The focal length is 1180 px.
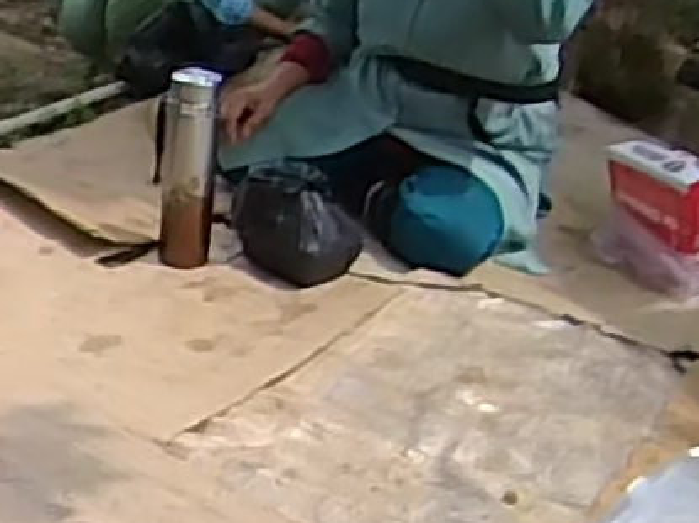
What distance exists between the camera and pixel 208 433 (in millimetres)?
1370

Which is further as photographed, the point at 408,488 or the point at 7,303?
the point at 7,303

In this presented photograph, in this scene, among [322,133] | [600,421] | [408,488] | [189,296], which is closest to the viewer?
[408,488]

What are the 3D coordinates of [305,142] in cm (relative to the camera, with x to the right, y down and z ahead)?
(-7.6, -20.7, 203.7)

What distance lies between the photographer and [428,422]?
147.3 centimetres

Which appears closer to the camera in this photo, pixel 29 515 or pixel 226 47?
pixel 29 515

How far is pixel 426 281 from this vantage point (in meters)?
1.91

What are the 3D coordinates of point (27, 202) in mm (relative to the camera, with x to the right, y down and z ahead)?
(-505, -92, 1833)

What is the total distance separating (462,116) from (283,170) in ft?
1.43

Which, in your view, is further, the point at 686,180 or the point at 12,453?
the point at 686,180

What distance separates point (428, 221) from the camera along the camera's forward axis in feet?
6.11

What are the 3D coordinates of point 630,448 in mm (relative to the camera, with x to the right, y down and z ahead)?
(341, 227, 1467)

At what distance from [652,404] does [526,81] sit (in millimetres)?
777

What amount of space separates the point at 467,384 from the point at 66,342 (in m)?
0.53

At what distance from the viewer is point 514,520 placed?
130.9cm

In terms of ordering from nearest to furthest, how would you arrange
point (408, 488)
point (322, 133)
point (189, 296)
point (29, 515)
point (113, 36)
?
point (29, 515) → point (408, 488) → point (189, 296) → point (322, 133) → point (113, 36)

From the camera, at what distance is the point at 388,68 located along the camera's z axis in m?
2.13

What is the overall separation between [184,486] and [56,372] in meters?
0.28

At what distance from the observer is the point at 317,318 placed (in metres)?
1.75

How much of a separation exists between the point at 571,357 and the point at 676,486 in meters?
0.62

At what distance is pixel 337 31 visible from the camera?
7.302ft

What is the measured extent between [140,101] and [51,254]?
77.8 centimetres

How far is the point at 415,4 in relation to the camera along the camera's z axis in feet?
6.79
